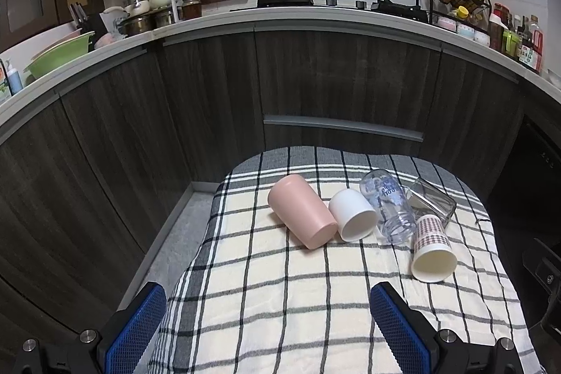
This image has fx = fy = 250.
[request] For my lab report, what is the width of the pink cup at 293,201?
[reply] Looks like 6.4 cm.
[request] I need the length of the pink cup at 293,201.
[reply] 11.9 cm or so.
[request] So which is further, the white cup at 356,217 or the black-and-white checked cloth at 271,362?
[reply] The white cup, by depth.
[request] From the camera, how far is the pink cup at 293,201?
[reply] I'd say 36.4 cm.
